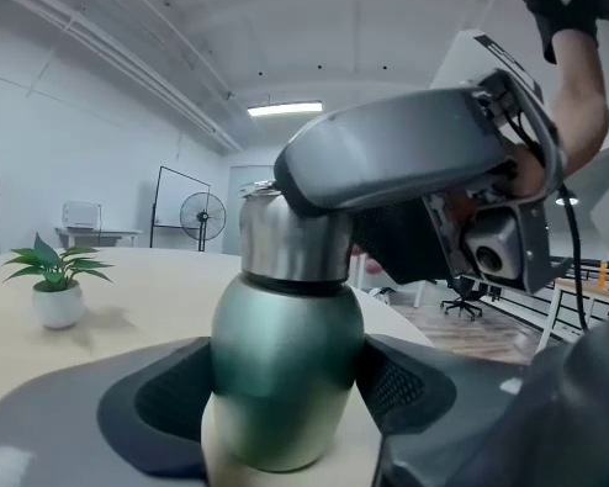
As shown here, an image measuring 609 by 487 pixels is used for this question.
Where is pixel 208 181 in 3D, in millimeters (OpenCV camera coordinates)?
(-2004, -1326, 3533)

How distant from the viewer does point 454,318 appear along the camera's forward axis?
2.044 meters

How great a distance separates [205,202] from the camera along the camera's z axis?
2739 millimetres

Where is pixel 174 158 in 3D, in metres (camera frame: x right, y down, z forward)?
(-2.160, -1.461, 2.543)

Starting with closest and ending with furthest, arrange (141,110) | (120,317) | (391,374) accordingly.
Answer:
(391,374)
(120,317)
(141,110)

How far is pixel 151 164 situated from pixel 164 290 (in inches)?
118.35

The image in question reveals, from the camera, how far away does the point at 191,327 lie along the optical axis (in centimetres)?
18.3

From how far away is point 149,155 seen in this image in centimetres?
205.3

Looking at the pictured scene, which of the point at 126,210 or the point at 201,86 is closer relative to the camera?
the point at 126,210

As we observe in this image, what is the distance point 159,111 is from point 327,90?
2853 millimetres

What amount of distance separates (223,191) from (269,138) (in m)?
1.565

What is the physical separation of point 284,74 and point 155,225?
10.564 ft

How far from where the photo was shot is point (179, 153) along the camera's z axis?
8.609ft

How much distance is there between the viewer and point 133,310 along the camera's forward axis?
177 mm

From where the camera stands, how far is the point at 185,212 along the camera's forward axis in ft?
8.439

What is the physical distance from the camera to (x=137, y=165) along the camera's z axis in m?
1.884

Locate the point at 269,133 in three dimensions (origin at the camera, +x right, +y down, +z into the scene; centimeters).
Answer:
(-74.3, -245.5, 374.8)

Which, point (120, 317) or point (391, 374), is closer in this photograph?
point (391, 374)

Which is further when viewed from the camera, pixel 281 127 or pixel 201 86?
pixel 281 127

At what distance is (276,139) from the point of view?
12.230 feet

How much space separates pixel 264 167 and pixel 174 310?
4.005 m

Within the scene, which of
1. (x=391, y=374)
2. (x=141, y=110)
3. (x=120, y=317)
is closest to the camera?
(x=391, y=374)

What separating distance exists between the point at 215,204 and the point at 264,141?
196.2 cm
